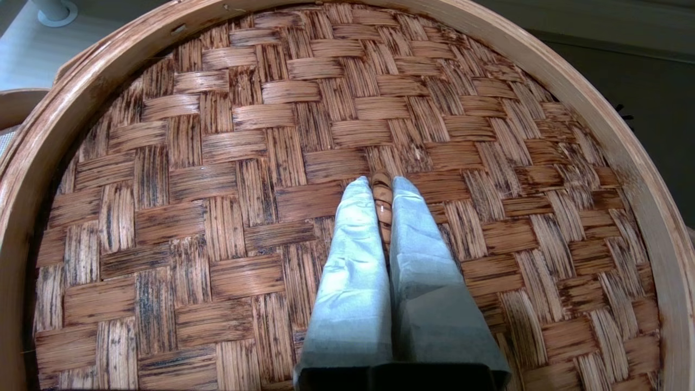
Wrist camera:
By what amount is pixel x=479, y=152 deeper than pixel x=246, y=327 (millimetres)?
41 mm
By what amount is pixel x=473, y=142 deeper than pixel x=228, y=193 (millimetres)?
24 mm
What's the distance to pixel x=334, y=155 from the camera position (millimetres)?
162 mm
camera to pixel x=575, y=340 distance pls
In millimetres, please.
143 mm
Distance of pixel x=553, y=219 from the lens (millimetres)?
160 mm
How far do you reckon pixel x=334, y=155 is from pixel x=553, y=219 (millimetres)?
105 mm
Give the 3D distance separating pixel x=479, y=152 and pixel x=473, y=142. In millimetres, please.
6 mm
